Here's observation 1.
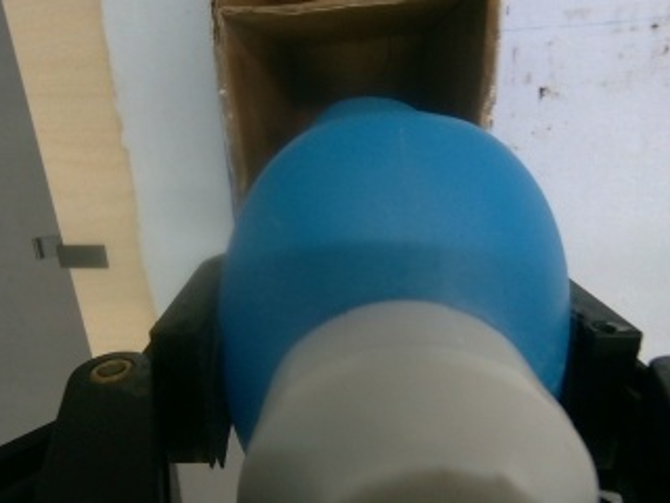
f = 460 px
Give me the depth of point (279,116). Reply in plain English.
Measured from the camera, point (279,116) is 26.3cm away.

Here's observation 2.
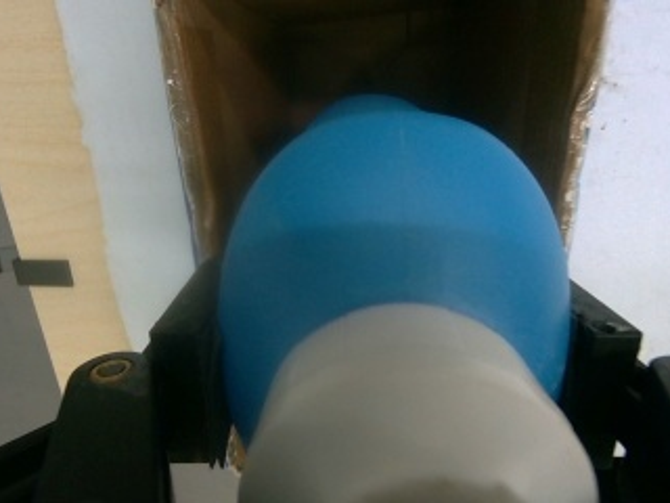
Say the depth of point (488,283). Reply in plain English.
Relative to the camera, point (488,283) sits at a depth of 7.2cm.

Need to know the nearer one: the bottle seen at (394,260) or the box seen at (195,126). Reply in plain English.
Of the two, the bottle seen at (394,260) and the box seen at (195,126), the one nearest the camera is the bottle.

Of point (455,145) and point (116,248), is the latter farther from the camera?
Yep.

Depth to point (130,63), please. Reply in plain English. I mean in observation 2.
The picture puts point (130,63) at a depth of 26.9cm.

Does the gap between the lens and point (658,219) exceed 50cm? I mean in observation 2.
Nope.

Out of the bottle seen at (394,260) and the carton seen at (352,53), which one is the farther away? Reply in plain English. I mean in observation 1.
Of the bottle seen at (394,260) and the carton seen at (352,53), the more remote from the camera is the carton.

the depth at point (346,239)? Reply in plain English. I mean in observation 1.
The distance from the camera to point (346,239) is 7.2cm.

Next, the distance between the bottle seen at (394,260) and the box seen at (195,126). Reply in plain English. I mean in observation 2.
The Euclidean distance from the bottle seen at (394,260) to the box seen at (195,126) measures 7.3cm.

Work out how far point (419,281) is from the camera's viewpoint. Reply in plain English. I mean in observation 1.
The distance from the camera to point (419,281) is 7.0cm.

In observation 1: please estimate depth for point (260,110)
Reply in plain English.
The distance between the lens and point (260,110) is 21.5cm.

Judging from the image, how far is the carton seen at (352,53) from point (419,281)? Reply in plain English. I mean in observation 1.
The distance separating the carton seen at (352,53) and point (419,281) is roughly 27.9cm.

